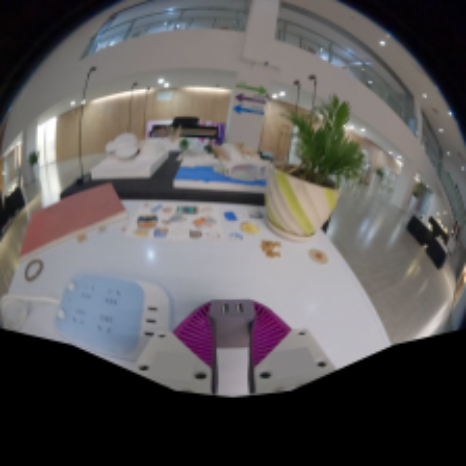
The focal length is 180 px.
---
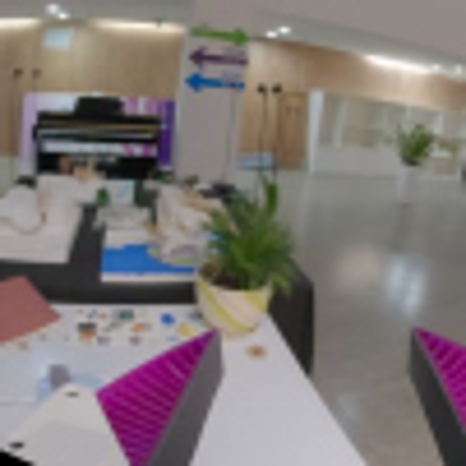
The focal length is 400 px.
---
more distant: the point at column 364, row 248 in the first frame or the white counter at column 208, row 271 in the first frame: The point at column 364, row 248 in the first frame.
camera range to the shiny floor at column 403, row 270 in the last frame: 3.24 m.
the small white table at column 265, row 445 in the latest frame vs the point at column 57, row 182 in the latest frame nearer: The small white table at column 265, row 445 in the latest frame.
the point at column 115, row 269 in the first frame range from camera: 0.27 m.
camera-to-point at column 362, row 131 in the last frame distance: 6.28 m.
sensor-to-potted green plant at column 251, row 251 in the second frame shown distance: 0.87 m.
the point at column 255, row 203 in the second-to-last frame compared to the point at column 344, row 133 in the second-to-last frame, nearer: The point at column 344, row 133 in the second-to-last frame.
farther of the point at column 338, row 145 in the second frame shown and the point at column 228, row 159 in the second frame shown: The point at column 338, row 145 in the second frame shown.
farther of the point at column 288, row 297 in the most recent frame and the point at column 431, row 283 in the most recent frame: The point at column 431, row 283 in the most recent frame.
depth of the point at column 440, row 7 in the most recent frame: 3.82 m.
